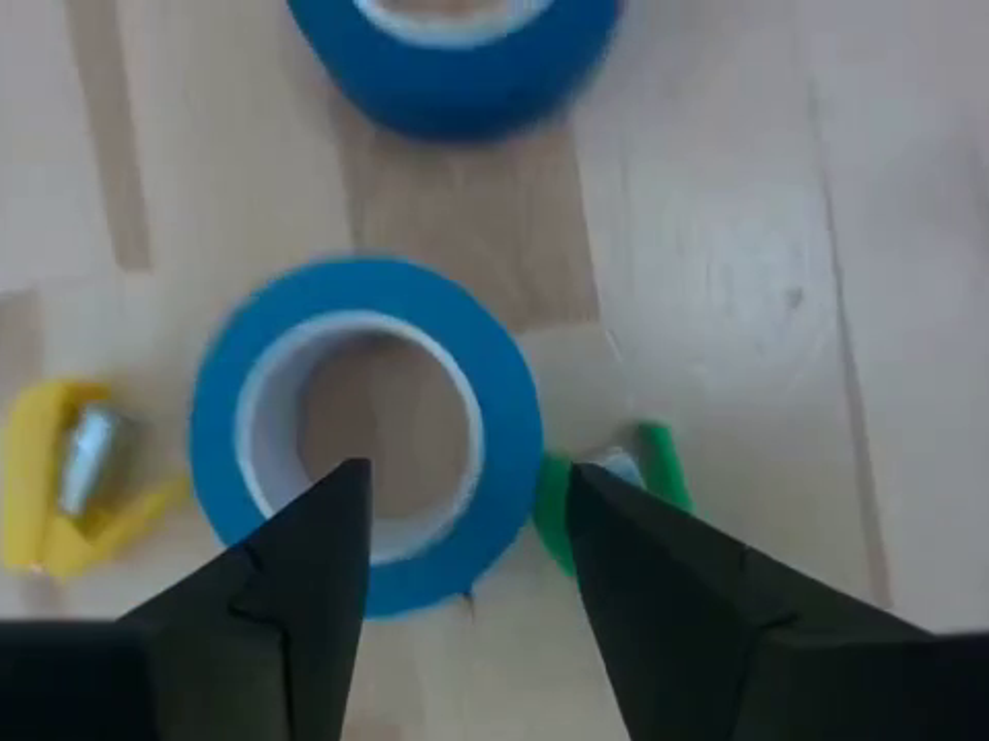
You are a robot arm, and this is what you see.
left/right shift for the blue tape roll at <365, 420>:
0.8 inches left
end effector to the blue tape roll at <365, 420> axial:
1.1 inches
